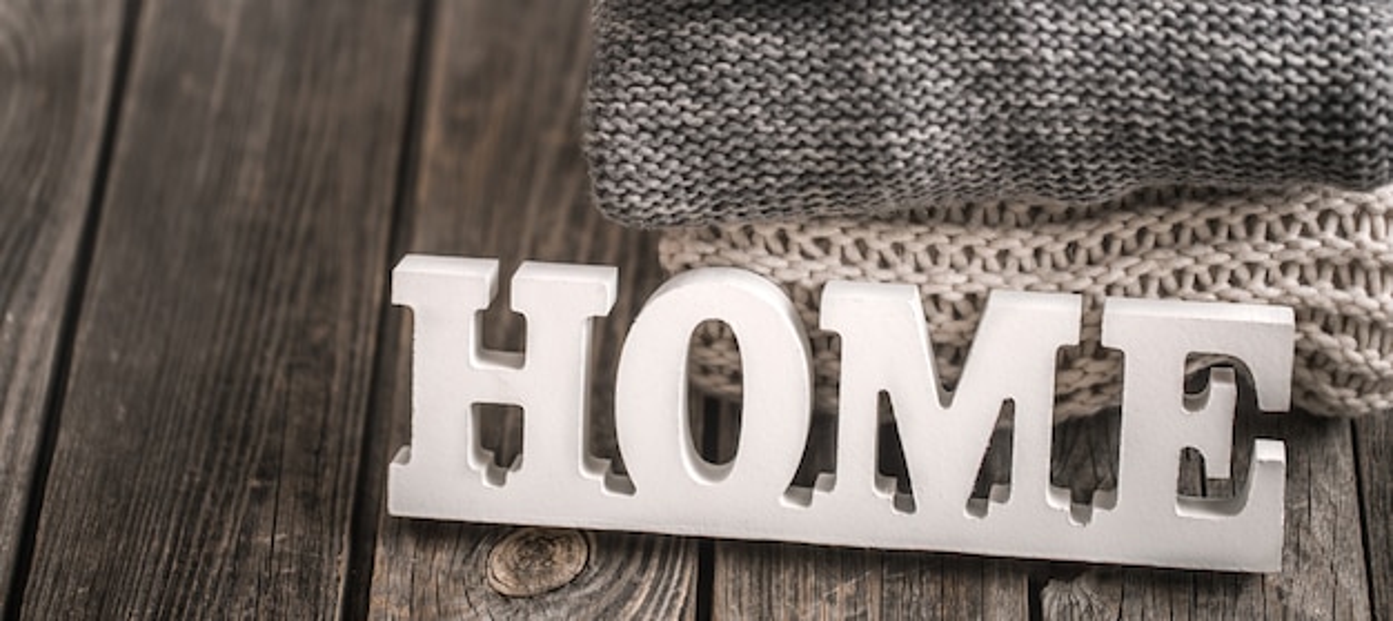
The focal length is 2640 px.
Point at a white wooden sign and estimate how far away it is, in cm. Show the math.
Pixel: (788, 403)
Edge pixels: (415, 390), (1282, 450)
Apparent size = √((1282 - 415)² + (450 - 390)²) = 869 px
Real size ≈ 26.0 cm
Depth = focal length · real size / apparent size = 2640 · 26.0 / 869 = 79.0 cm
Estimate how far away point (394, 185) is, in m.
0.95
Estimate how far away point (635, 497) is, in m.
0.80
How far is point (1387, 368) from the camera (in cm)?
79.4
